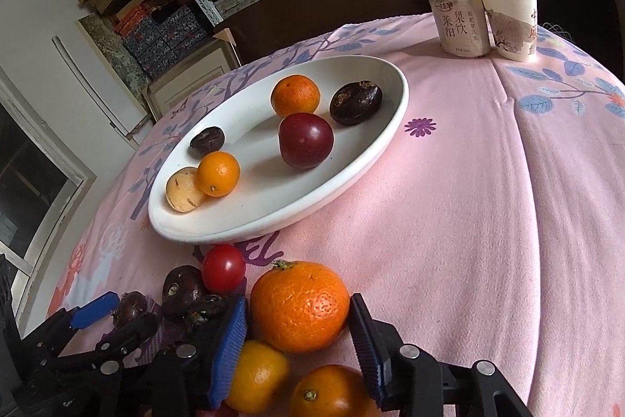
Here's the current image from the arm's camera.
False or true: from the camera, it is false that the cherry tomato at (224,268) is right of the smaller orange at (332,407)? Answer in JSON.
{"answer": "true"}

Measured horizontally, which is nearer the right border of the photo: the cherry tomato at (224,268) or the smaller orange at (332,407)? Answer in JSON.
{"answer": "the smaller orange"}

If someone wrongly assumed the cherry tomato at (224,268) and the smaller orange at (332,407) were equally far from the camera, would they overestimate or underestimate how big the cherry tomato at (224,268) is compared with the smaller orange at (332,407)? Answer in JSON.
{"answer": "underestimate"}

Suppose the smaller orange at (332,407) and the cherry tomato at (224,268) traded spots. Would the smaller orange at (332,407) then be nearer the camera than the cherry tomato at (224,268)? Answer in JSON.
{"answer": "no"}

